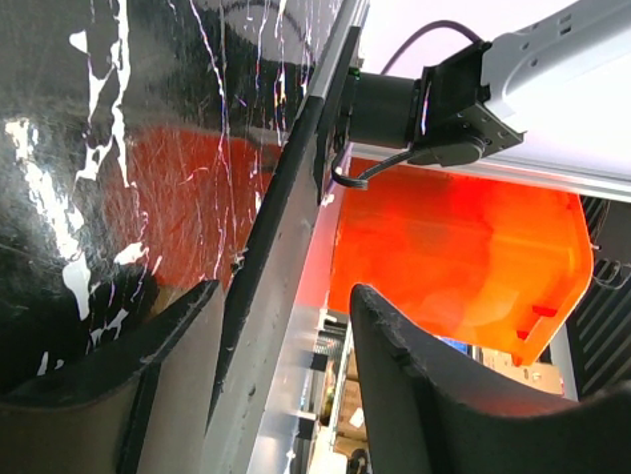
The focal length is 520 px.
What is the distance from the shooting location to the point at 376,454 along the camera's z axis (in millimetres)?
112

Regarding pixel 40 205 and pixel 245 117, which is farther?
pixel 245 117

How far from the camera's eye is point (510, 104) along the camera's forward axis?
0.392 meters

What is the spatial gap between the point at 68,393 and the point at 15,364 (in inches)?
0.73

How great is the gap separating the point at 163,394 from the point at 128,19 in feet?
0.224

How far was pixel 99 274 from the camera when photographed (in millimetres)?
102

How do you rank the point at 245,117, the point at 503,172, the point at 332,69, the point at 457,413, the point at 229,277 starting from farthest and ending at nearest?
1. the point at 503,172
2. the point at 332,69
3. the point at 229,277
4. the point at 245,117
5. the point at 457,413

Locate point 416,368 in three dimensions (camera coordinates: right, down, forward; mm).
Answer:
(16, 21, 85)

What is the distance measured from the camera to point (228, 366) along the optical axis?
0.226 metres

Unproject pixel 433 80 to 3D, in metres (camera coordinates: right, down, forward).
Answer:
(0.098, -0.131, 0.435)

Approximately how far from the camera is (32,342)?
0.083m

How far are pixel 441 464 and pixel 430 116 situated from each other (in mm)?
395

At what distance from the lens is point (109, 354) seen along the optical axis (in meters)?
0.087

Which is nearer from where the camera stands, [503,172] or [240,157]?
[240,157]

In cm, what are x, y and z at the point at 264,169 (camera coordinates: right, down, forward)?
(-2.4, -3.2, 24.5)

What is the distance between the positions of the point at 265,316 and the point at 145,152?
0.633ft

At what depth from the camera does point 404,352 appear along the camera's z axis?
9.3 centimetres

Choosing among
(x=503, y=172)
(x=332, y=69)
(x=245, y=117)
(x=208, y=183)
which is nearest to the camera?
(x=208, y=183)

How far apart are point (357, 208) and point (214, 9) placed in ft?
2.476

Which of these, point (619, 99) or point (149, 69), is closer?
point (149, 69)

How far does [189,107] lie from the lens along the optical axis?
0.439ft

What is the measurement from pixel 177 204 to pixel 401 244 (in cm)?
75.3

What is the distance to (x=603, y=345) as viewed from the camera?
3.489 meters
